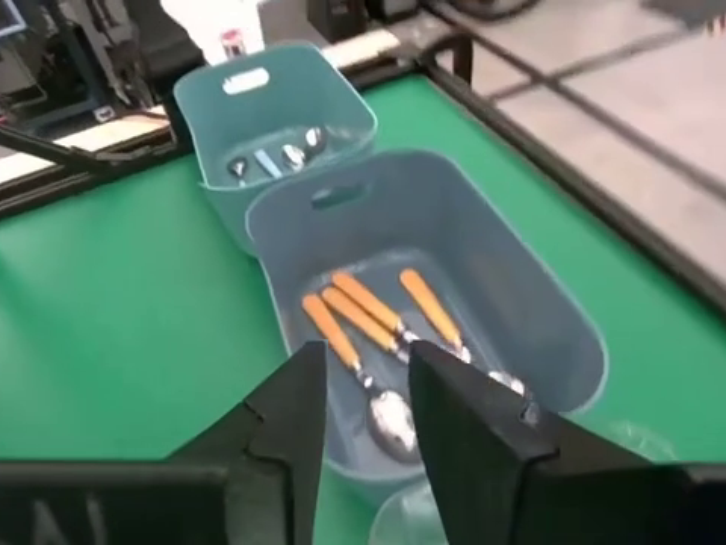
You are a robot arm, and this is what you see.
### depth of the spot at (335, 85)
56.0 centimetres.

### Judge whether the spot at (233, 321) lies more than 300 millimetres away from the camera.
Yes.

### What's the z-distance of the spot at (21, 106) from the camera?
235.5 centimetres.

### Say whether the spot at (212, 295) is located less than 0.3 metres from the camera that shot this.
No.

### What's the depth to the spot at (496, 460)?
6.7 centimetres.

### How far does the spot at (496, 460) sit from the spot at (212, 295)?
47.1 centimetres.

